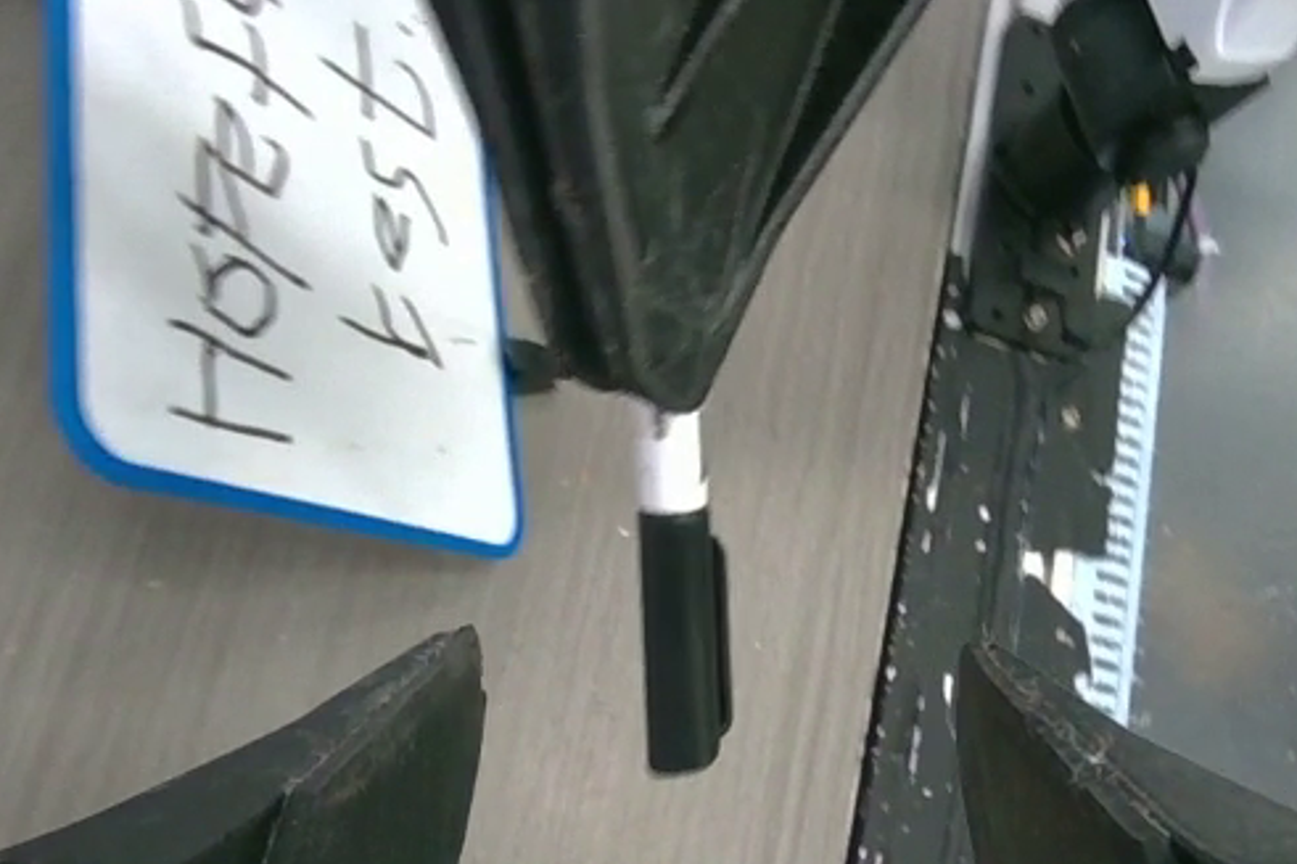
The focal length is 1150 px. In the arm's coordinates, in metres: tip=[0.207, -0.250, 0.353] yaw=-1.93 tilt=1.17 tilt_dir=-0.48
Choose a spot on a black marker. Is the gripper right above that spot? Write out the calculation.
Black marker: pixel (682, 556)
Where the gripper would land: (677, 684)
Error right in the image ~ -0.001 m
Error up in the image ~ 0.018 m
Image right, in the arm's axes = (cos(yaw), sin(yaw)) = (cos(-1.93), sin(-1.93)) = (-0.352, -0.936)
Image up, in the arm's axes = (-sin(yaw), cos(yaw)) = (0.936, -0.352)
Move = error right * image right + error up * image up = -0.001 * (-0.352, -0.936) + 0.018 * (0.936, -0.352) = (0.017, -0.005) m
Target = tip + move = (0.207, -0.250) + (0.017, -0.005) = (0.224, -0.255) m
Distance to move = sqrt(0.017**2 + (-0.005)**2) = 0.018 m
Lined up (within 0.02 m)? 0.018 < 0.02, so yes
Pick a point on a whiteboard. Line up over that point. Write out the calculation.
Whiteboard: pixel (278, 373)
Where the gripper would land: (677, 684)
Error right in the image ~ -0.085 m
Error up in the image ~ 0.119 m
Image right, in the arm's axes = (cos(yaw), sin(yaw)) = (cos(-1.93), sin(-1.93)) = (-0.352, -0.936)
Image up, in the arm's axes = (-sin(yaw), cos(yaw)) = (0.936, -0.352)
Move = error right * image right + error up * image up = -0.085 * (-0.352, -0.936) + 0.119 * (0.936, -0.352) = (0.141, 0.038) m
Target = tip + move = (0.207, -0.250) + (0.141, 0.038) = (0.348, -0.212) m
Distance to move = sqrt(0.141**2 + 0.038**2) = 0.146 m
Already lined up (within 0.02 m)? 0.146 >= 0.02, so no
